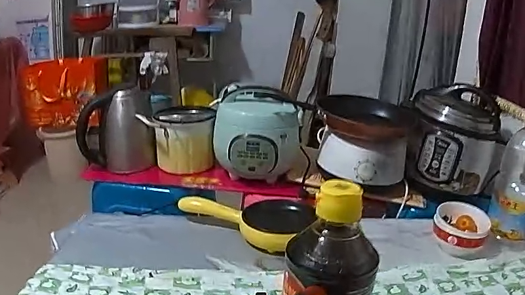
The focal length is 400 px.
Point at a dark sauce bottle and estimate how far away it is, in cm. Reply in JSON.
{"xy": [332, 263], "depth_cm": 29.3}
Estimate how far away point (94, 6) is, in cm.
169.4
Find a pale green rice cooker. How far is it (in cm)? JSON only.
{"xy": [255, 138], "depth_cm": 91.7}
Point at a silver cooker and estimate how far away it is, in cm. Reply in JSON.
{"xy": [460, 138], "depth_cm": 90.2}
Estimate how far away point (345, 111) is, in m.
1.035
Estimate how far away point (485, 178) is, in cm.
96.8
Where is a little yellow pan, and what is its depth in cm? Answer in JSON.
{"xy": [272, 223], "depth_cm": 73.7}
